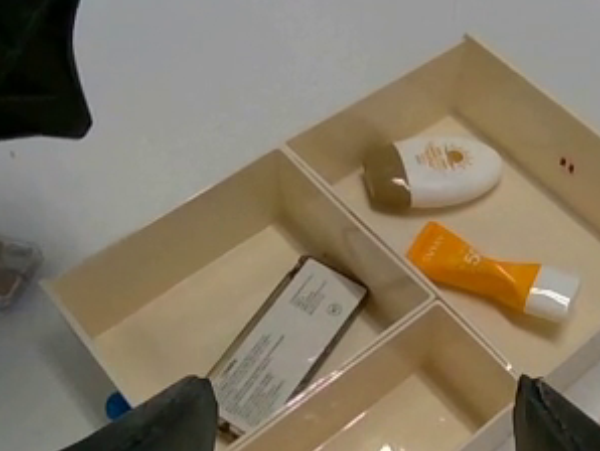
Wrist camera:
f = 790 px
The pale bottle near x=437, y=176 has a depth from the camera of 54.8 centimeters.
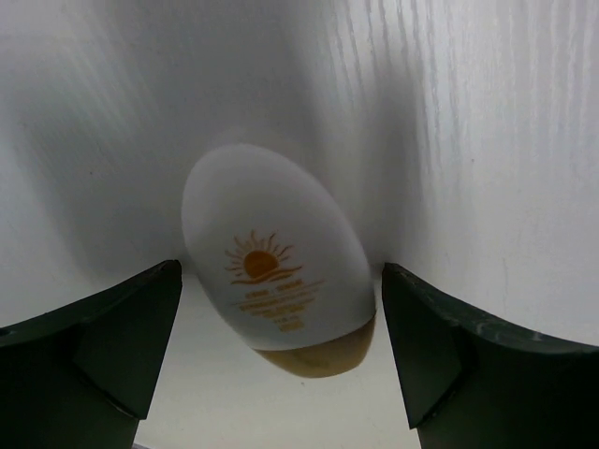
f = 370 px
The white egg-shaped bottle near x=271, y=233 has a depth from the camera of 12.1 centimeters.
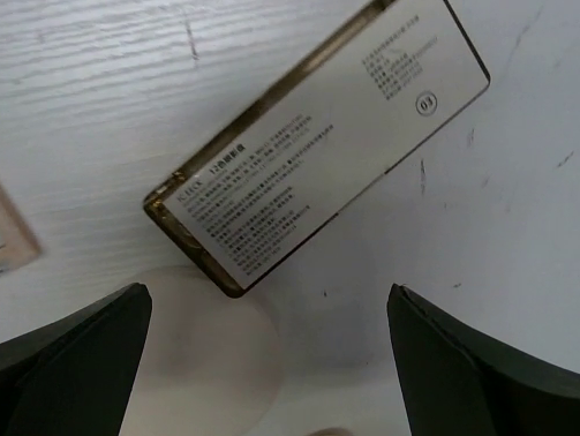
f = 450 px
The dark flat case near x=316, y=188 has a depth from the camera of 16.8 centimeters.
